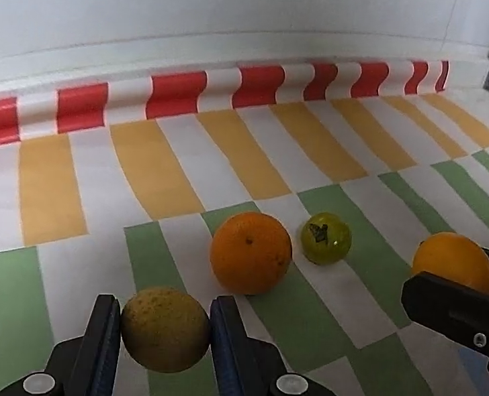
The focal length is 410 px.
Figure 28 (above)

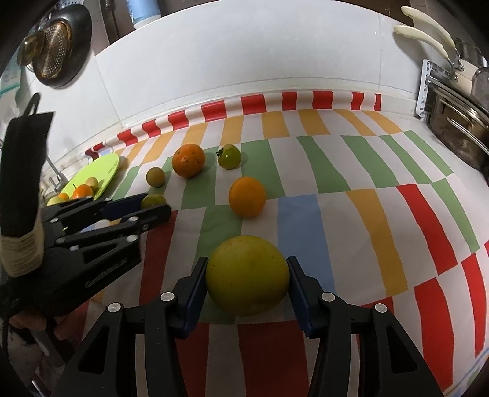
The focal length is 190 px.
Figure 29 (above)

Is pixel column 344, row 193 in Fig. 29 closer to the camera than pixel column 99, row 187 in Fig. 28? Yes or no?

yes

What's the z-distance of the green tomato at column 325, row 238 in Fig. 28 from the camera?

around 8.8 in

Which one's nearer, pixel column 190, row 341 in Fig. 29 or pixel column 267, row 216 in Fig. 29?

pixel column 190, row 341 in Fig. 29

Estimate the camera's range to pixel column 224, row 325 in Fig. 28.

around 4.0 in

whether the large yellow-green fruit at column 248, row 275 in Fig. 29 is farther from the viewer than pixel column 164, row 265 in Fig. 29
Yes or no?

no

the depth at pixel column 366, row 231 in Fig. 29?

around 5.5 in

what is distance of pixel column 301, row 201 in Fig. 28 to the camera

around 10.9 in

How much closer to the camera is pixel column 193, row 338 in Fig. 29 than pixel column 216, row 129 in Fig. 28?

8.5 in

